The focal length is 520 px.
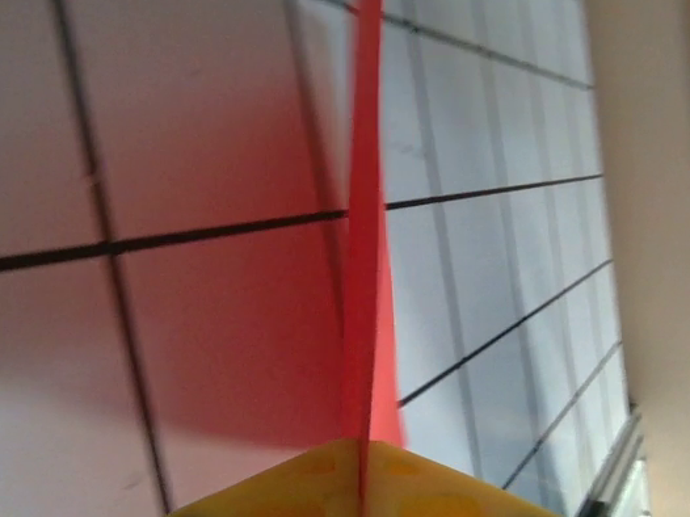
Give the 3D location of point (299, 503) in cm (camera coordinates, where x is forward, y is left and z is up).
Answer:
(7.0, 0.6, -3.4)

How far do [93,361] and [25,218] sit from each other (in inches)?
1.72

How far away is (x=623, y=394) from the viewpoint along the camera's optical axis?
614mm

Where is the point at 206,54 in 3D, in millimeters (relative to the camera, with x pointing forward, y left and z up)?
(190, 50, 74)

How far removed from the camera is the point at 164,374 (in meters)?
0.165

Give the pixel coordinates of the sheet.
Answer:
(364, 263)

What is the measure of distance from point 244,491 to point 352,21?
240mm

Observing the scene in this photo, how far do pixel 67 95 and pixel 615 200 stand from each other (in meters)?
0.651

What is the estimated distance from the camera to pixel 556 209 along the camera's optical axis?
0.475 m

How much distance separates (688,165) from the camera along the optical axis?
60.1cm

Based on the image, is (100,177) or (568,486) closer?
(100,177)

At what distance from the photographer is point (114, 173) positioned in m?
0.159

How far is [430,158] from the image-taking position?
307 mm

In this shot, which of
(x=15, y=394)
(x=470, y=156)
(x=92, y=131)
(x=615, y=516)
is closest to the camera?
(x=15, y=394)

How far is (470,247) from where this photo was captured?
1.104 ft

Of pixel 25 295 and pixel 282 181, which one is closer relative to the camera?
pixel 25 295

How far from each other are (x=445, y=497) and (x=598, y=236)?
58.0cm

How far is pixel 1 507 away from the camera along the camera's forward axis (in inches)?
5.03
